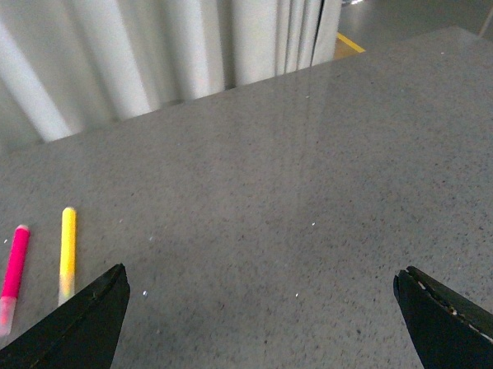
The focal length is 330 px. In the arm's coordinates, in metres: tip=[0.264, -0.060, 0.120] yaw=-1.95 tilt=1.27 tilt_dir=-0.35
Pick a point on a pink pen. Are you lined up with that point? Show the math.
Pink pen: at (17, 255)
Spot straight below the gripper: below the image
Error right in the image ≈ -0.276 m
Error up in the image ≈ 0.156 m
Image right, in the arm's axes = (cos(yaw), sin(yaw)) = (cos(-1.95), sin(-1.95)) = (-0.370, -0.929)
Image up, in the arm's axes = (-sin(yaw), cos(yaw)) = (0.929, -0.370)
Move = error right × image right + error up × image up = -0.276 × (-0.370, -0.929) + 0.156 × (0.929, -0.370) = (0.247, 0.199) m
New position = tip + move = (0.264, -0.060) + (0.247, 0.199) = (0.511, 0.139) m
Length of the move = √(0.247² + 0.199²) = 0.317 m
Lined up (within 0.02 m)? 0.317 ≥ 0.02, so no
